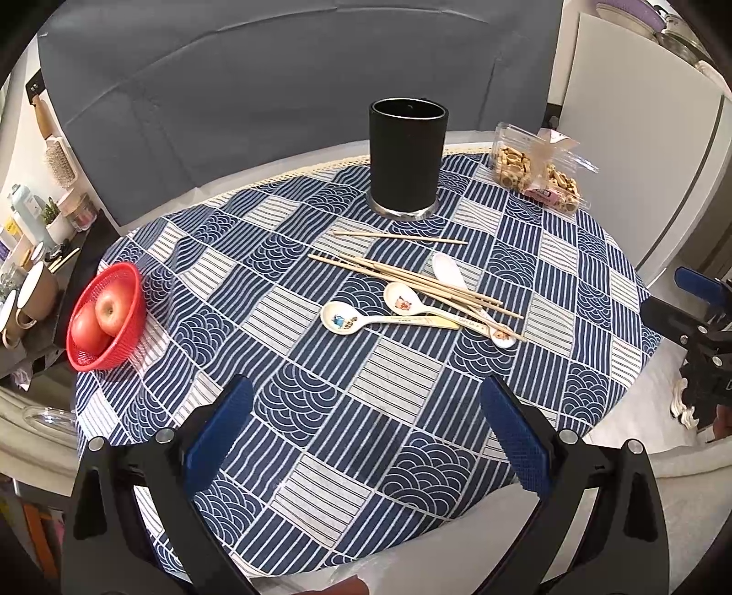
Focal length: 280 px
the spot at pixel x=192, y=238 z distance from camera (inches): 16.1
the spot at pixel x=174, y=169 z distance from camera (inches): 17.1
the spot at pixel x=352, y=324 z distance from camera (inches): 12.2
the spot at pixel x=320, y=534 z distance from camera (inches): 7.4
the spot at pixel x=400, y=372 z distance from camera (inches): 11.1
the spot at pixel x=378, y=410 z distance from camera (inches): 10.2
